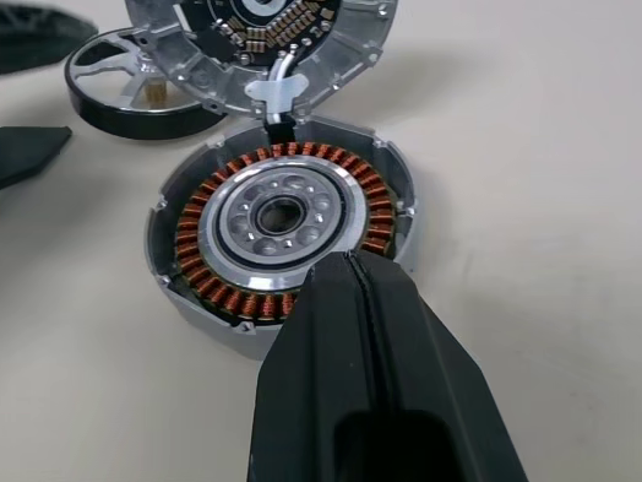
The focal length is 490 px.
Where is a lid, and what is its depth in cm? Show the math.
Pixel: (261, 14)
Opposite edges: (131, 18), (392, 18)
Span in pixels = 392 - 131 = 261 px
True span ≈ 8.9 cm
Depth = focal length * true span / span in pixels = 490 * 8.9 / 261 = 16.7 cm
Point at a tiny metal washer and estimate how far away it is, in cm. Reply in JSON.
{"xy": [141, 114], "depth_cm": 21.6}
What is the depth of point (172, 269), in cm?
16.6
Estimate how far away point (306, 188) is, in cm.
16.8
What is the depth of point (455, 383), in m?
0.062
